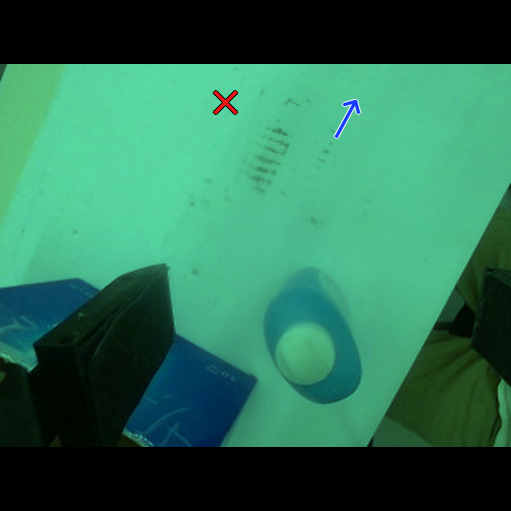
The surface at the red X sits 387 mm from the camera.
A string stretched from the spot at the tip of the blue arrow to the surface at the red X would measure 141 mm.
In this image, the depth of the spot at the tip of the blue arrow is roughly 358 mm.
